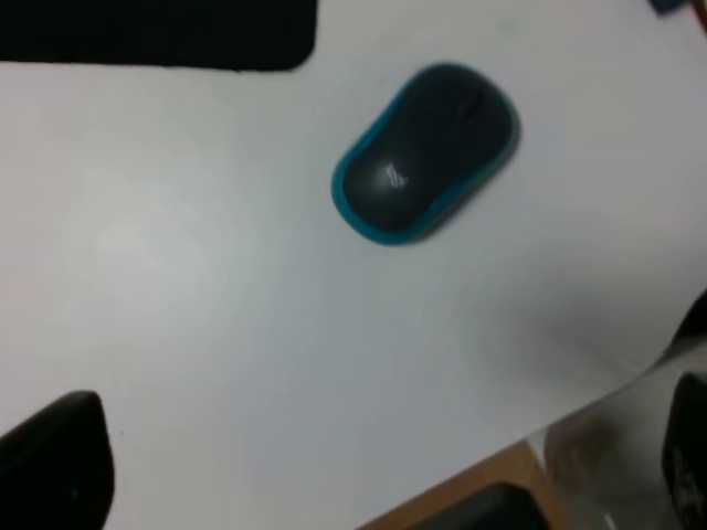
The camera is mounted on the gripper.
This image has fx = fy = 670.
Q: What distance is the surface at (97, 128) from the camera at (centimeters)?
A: 35.2 centimeters
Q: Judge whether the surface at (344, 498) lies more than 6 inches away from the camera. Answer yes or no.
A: yes
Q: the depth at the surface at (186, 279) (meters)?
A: 0.353 meters
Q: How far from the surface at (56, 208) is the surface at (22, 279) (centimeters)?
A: 4.3 centimeters
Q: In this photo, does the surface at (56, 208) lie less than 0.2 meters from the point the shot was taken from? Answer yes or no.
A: no
